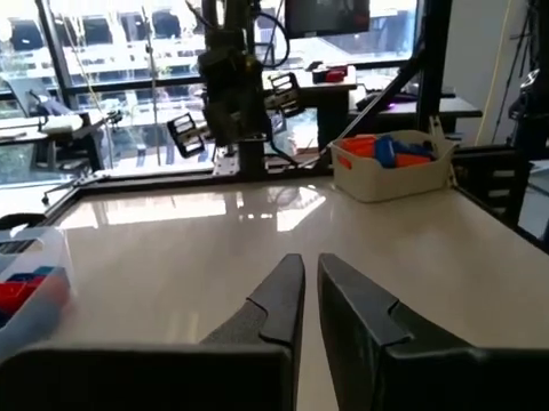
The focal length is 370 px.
pixel (8, 98) depth estimate: 3.15 metres.
pixel (39, 74) distance from lens: 3.12 metres.
distance from camera to pixel (486, 69): 3.05 metres.
pixel (109, 43) z distance from camera: 3.16 metres.
depth at pixel (79, 315): 0.41 metres.
less depth (pixel (169, 93) vs pixel (447, 306)): Pixel (447, 306).
